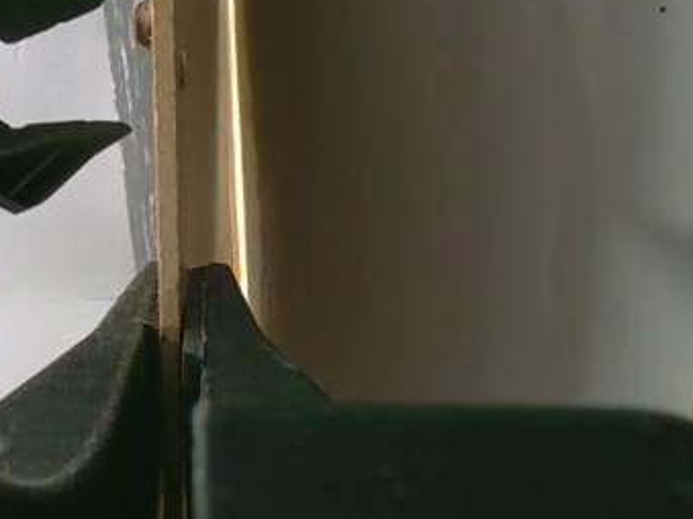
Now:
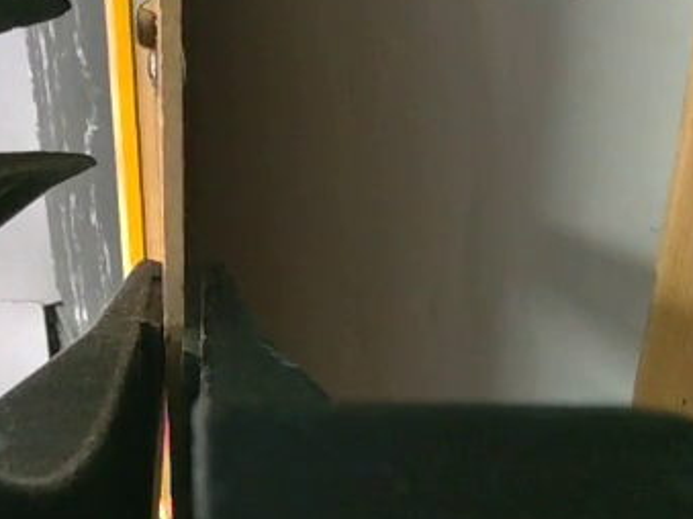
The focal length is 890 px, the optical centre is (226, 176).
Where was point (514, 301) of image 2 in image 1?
[499, 228]
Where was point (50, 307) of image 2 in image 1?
hidden
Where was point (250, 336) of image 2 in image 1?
on the gripper
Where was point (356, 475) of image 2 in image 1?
on the gripper
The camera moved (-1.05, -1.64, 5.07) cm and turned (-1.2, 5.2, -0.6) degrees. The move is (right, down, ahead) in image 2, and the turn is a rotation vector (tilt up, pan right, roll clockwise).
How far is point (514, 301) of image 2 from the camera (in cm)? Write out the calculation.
Match in image 1: (499, 228)
Lens distortion: small
With the camera's turn undone = (499, 228) rotated by (1.2, -5.2, 0.6) degrees = (412, 211)
Disparity in x = 412 - 514 = -102 px
Pixels from centre = 412 - 226 = 186 px
Depth = (focal length * move right - pixels from centre * move ahead) / disparity = (890 * (-1.05) - 186 * 5.07) / (-102) = (-934.5 - 943.02) / (-102) = -1877.52 / (-102) = 18.4 cm
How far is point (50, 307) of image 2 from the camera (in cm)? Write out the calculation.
Match in image 1: hidden, so can't triangulate
Depth by eye ≈ 94.1 cm
